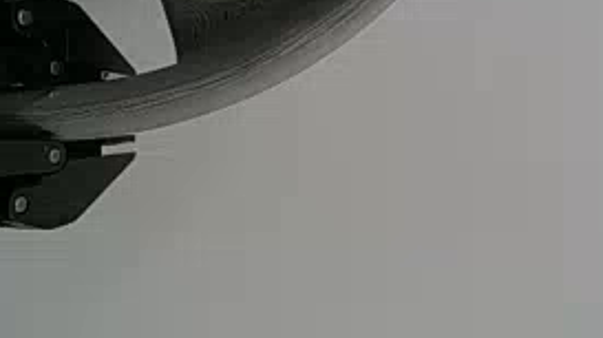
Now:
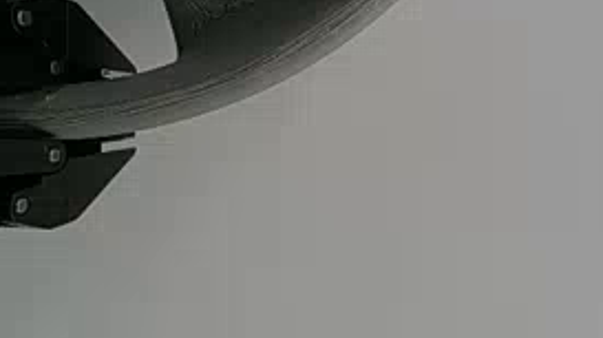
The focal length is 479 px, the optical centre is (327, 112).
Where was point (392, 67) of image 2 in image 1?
[332, 185]
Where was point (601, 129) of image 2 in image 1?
[504, 251]
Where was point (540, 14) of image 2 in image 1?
[454, 153]
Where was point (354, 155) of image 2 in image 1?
[295, 254]
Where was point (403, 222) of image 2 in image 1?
[331, 315]
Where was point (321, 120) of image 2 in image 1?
[271, 222]
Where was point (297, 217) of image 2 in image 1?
[242, 302]
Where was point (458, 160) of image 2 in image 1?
[381, 266]
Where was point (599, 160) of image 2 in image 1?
[502, 277]
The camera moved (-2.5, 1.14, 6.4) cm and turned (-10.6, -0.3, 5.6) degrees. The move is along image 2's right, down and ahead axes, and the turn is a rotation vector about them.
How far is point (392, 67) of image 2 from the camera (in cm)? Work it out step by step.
Match in image 1: (332, 185)
Lens distortion: small
With the camera's turn undone = (332, 185) rotated by (10.6, 0.3, -5.6) degrees = (337, 95)
Shift in x = 337 - 392 = -55 px
Pixels from centre = 337 - 327 = 10 px
Depth = (focal length · move right - pixels from centre · move ahead) / shift = (479 · (-2.5) - 10 · 6.4) / (-55) = (-1197.5 - 64) / (-55) = -1261.5 / (-55) = 22.9 cm
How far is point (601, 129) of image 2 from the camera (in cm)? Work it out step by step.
Match in image 1: (504, 251)
Lens distortion: small
With the camera's turn undone = (504, 251) rotated by (10.6, 0.3, -5.6) degrees = (509, 142)
Shift in x = 509 - 601 = -92 px
Pixels from centre = 509 - 327 = 182 px
Depth = (focal length · move right - pixels from centre · move ahead) / shift = (479 · (-2.5) - 182 · 6.4) / (-92) = (-1197.5 - 1164.8) / (-92) = -2362.3 / (-92) = 25.7 cm
